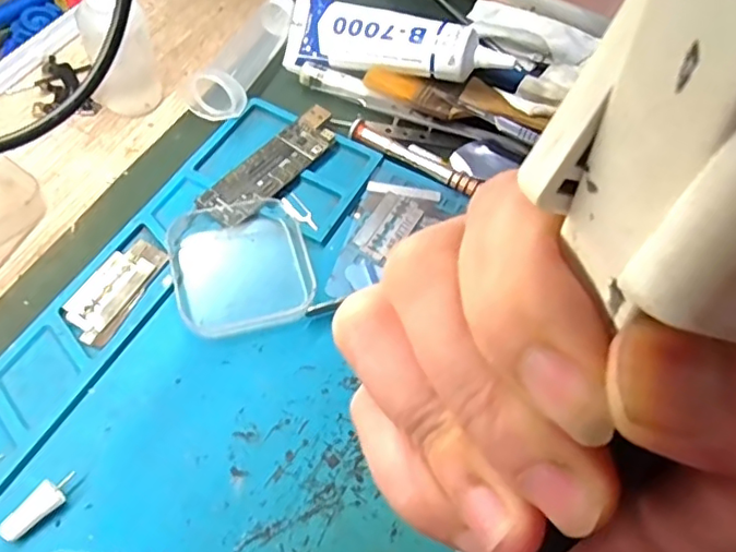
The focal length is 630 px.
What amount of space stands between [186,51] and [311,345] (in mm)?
220

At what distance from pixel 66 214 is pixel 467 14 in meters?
0.288

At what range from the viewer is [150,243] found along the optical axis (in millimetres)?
302

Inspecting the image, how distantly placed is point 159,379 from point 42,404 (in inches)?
1.89

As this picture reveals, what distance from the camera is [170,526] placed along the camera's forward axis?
0.239 metres

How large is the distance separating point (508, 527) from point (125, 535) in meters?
0.182

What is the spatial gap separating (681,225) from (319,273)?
0.238 meters

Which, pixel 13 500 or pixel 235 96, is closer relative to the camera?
pixel 13 500

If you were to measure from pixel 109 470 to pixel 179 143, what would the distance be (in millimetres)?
178

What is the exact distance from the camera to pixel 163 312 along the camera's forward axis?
28.3 centimetres

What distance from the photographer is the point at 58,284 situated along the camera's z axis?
0.947ft

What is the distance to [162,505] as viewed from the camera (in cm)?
24.4

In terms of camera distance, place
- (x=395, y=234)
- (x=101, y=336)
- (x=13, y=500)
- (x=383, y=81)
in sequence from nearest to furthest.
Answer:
(x=13, y=500), (x=101, y=336), (x=395, y=234), (x=383, y=81)

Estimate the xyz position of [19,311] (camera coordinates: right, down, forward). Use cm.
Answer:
(-16.1, 1.6, 28.1)

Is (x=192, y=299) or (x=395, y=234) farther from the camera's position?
(x=395, y=234)

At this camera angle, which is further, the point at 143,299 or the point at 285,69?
the point at 285,69

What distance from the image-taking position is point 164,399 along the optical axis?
26.6cm

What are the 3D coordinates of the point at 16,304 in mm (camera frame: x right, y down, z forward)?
(-163, 13, 283)

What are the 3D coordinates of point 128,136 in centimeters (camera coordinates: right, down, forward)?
(-13.5, -7.9, 34.5)

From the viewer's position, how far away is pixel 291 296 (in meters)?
0.294

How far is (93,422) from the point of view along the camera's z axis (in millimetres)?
258

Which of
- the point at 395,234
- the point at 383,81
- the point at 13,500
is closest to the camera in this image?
the point at 13,500

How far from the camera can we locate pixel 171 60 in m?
0.384
